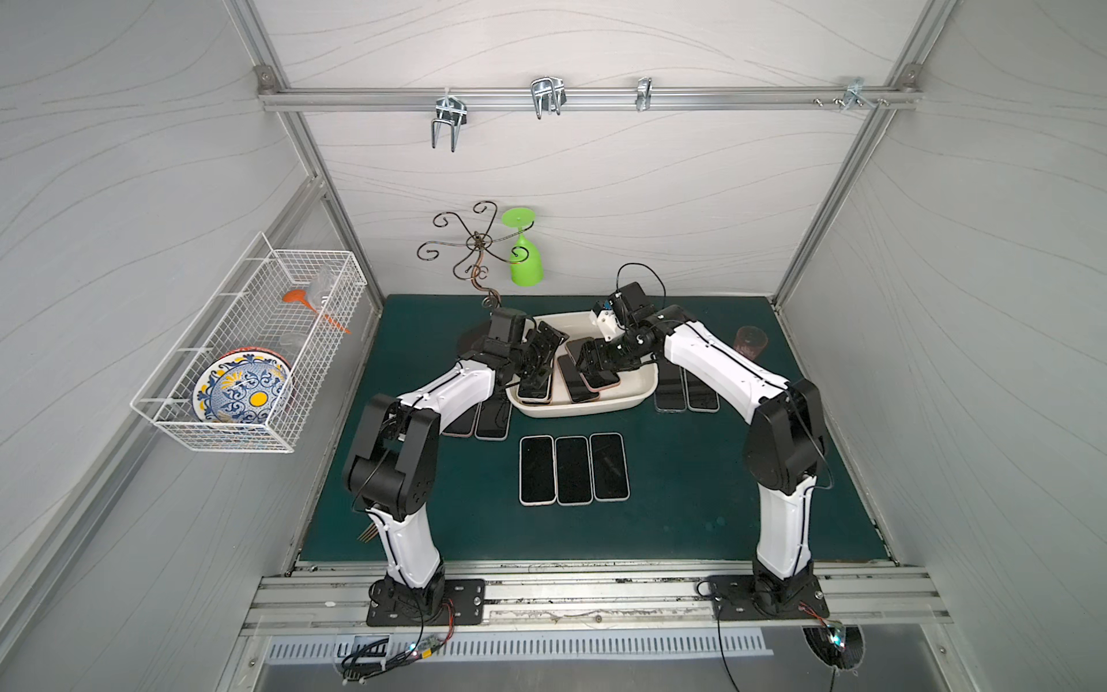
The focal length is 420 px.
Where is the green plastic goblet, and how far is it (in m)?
(526, 268), 1.015 m
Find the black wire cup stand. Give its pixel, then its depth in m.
(470, 266), 0.843 m
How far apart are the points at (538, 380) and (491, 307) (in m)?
0.25
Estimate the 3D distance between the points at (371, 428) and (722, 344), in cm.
48.6
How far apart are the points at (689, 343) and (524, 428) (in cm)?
48.9
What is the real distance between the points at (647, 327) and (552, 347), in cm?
23.3
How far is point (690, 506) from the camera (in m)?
0.87
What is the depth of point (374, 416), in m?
0.51
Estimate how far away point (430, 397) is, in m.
0.55
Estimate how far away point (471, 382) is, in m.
0.64
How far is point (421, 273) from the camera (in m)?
1.19
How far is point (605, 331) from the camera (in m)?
0.83
